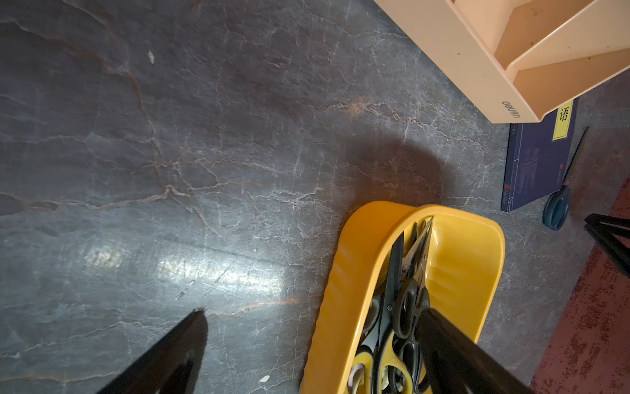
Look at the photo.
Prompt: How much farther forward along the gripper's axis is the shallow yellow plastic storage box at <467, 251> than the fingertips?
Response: ~121 millimeters

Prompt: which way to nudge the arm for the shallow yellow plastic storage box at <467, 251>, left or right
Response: Right

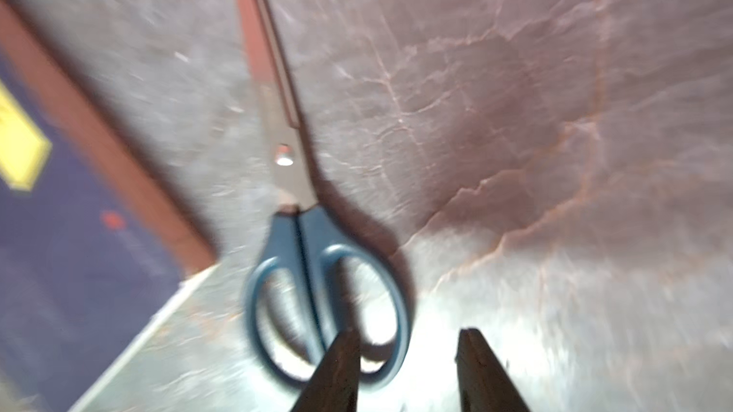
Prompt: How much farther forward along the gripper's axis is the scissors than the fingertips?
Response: ~35 millimeters

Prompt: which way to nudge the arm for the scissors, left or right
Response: Left

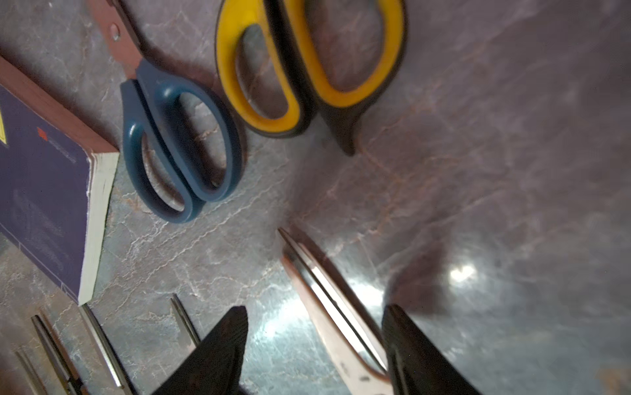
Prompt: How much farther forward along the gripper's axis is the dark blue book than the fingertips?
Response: ~63 millimeters

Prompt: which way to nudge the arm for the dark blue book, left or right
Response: Left

